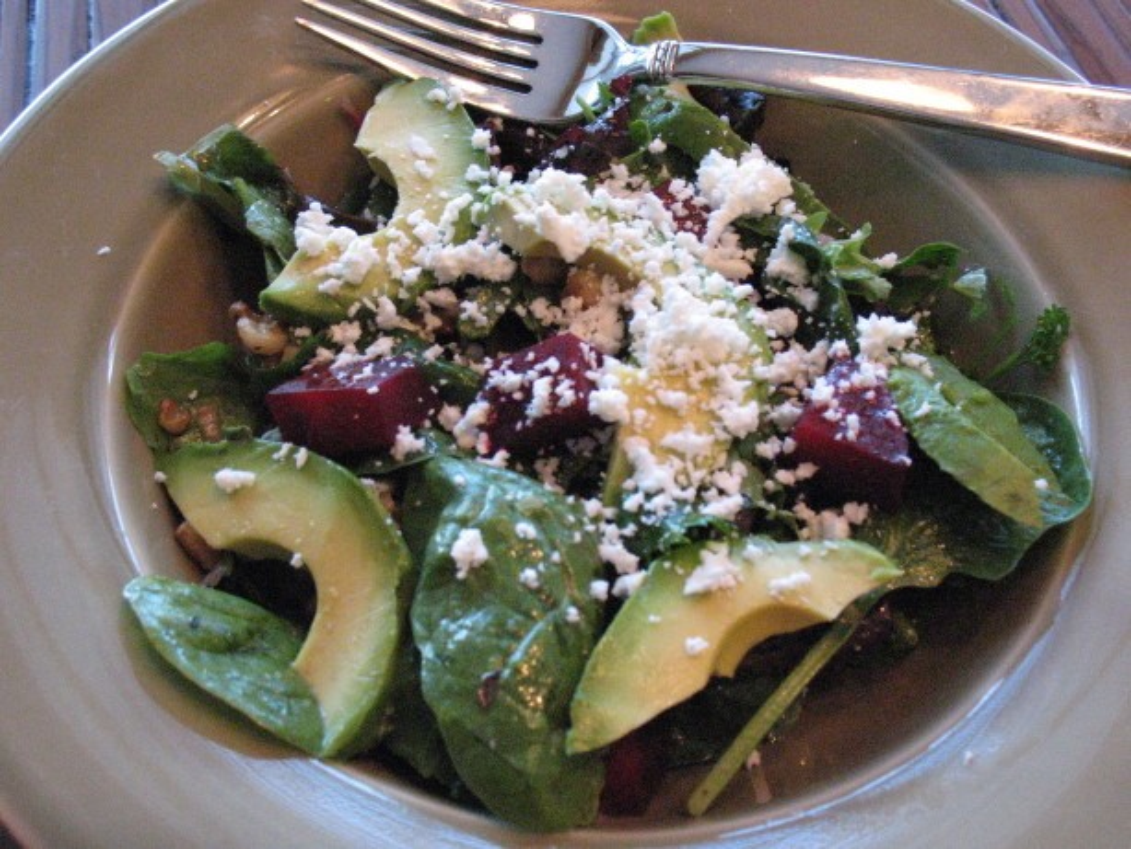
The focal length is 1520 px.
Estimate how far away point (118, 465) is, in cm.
28.6
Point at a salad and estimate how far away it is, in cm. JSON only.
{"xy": [575, 450], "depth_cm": 29.2}
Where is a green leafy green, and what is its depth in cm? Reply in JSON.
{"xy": [507, 638], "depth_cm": 25.6}
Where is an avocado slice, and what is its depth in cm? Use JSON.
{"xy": [710, 623], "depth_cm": 25.4}
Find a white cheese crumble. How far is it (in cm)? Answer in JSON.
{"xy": [739, 188], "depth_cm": 31.4}
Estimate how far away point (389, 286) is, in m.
0.306
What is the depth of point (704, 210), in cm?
32.1
